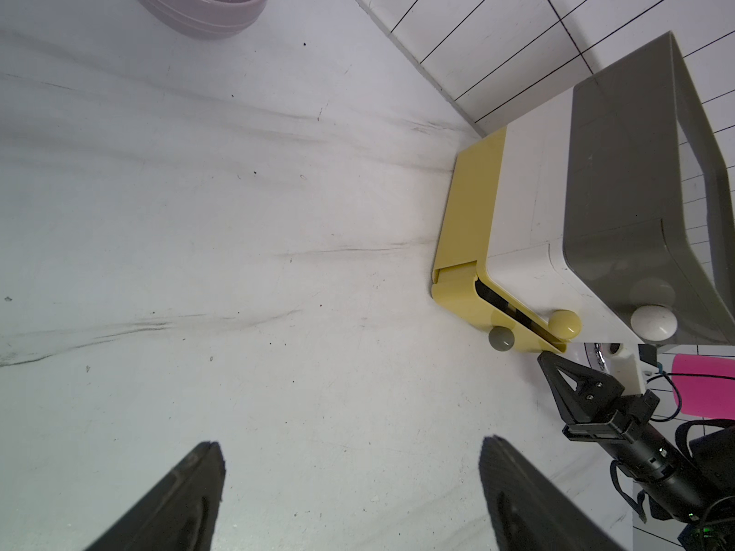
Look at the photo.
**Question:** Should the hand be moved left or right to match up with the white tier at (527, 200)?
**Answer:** right

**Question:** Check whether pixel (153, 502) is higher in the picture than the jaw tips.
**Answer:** no

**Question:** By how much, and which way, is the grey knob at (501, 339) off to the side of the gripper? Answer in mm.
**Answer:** right by 198

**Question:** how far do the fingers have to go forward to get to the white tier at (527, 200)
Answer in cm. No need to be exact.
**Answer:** 25

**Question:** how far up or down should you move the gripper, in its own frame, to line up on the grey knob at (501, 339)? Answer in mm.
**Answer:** down by 151

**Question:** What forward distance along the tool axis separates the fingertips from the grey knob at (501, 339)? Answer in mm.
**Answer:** 248

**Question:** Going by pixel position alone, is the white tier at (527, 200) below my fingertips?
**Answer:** no

